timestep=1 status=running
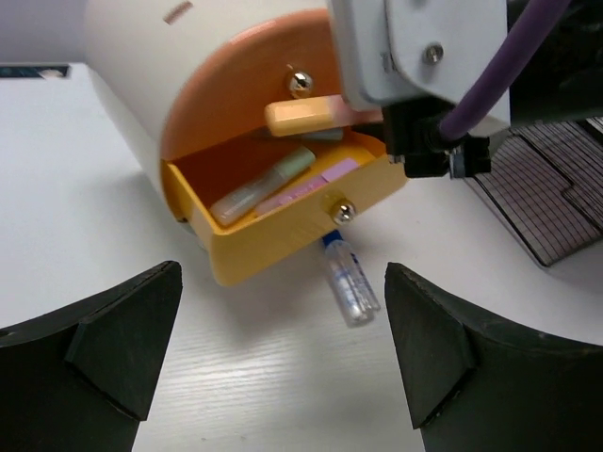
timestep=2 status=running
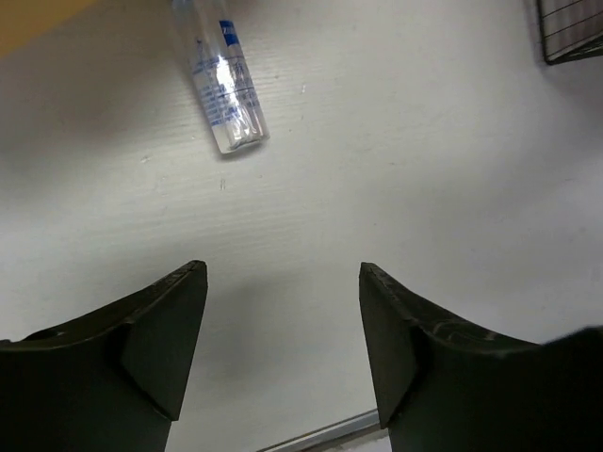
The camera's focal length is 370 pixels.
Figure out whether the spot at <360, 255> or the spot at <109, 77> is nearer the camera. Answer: spot at <109, 77>
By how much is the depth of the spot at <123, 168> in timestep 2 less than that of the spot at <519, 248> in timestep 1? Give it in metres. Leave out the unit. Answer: 0.260
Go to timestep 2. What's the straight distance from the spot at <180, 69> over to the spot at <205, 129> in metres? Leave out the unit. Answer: 0.038
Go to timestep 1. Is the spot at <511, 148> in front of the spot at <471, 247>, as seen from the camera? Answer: Nope.
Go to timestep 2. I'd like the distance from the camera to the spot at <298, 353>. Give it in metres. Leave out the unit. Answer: 0.275
